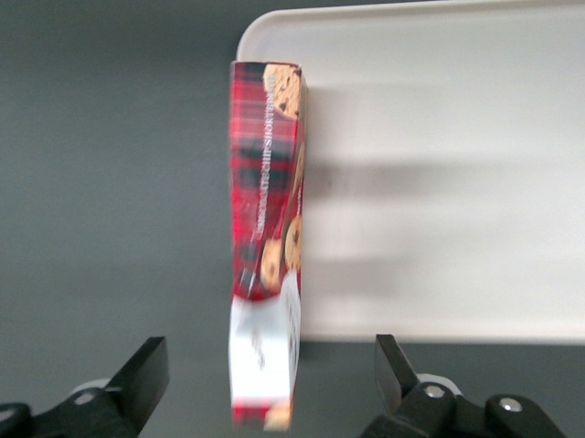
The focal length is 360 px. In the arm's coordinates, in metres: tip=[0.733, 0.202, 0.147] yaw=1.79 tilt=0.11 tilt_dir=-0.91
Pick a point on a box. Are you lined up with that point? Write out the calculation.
Box: at (267, 229)
Where the gripper would land: (279, 301)
Gap right in the picture ≈ -0.006 m
Gap up in the picture ≈ 0.042 m
Picture right, in the arm's axes = (cos(yaw), sin(yaw)) = (cos(1.79), sin(1.79)) = (-0.217, 0.976)
Picture up, in the arm's axes = (-sin(yaw), cos(yaw)) = (-0.976, -0.217)
Move = gap right · picture right + gap up · picture up = -0.006 · (-0.217, 0.976) + 0.042 · (-0.976, -0.217) = (-0.040, -0.015) m
Target = tip + move = (0.733, 0.202) + (-0.040, -0.015) = (0.693, 0.187) m
Distance to move = √((-0.040)² + (-0.015)²) = 0.043 m
Lined up (within 0.02 m)? 0.043 ≥ 0.02, so no
